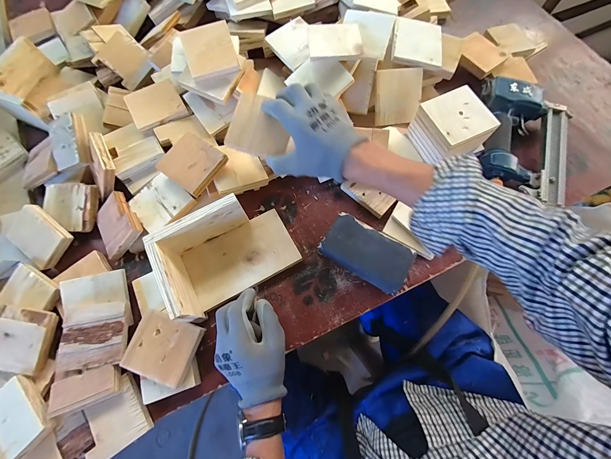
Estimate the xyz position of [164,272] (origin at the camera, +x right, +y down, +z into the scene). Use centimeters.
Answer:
(-19.2, 5.8, 36.5)

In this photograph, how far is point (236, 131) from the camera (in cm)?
40.9

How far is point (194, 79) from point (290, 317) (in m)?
0.426

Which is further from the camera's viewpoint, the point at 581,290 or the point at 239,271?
the point at 239,271

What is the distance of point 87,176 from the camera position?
504mm

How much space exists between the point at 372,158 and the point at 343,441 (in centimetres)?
44.7

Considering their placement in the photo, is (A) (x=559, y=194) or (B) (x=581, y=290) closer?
(B) (x=581, y=290)

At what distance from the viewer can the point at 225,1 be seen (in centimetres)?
59.8

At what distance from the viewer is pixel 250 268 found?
0.438m

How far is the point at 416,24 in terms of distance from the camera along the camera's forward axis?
50.4cm

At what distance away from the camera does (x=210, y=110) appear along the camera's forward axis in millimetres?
493

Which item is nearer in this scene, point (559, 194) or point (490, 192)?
point (490, 192)

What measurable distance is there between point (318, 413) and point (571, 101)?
797 millimetres

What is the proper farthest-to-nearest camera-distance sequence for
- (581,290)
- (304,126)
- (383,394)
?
(383,394), (304,126), (581,290)

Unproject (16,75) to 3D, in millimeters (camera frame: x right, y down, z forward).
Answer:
(-574, -303, 534)

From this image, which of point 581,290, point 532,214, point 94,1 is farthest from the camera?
point 94,1

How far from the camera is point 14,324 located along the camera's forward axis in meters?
0.388

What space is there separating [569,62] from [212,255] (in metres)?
0.847

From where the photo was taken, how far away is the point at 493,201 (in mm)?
296

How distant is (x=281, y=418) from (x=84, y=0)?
0.895m

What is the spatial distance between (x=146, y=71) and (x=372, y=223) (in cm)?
54.5

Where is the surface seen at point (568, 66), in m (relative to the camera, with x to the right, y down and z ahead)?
(0.567, -0.350, 0.606)

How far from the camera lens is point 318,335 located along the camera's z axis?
16.37 inches
